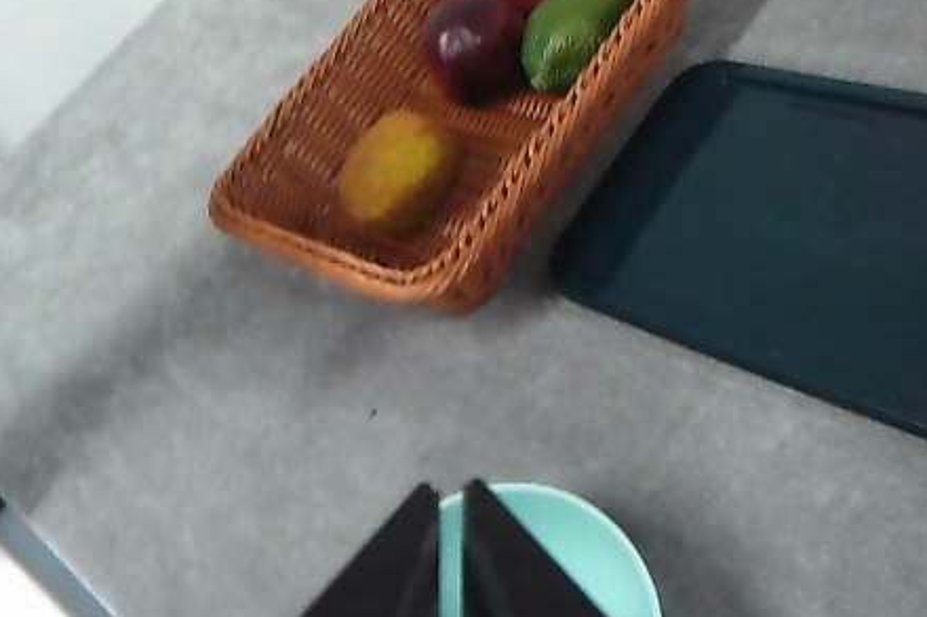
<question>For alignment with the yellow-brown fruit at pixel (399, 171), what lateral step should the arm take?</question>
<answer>I'd say 1.0 inches left.</answer>
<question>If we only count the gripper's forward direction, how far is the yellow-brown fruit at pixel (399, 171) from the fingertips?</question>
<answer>Around 15.0 inches forward.</answer>
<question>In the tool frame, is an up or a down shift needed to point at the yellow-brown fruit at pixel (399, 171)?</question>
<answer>The gripper should go down.</answer>
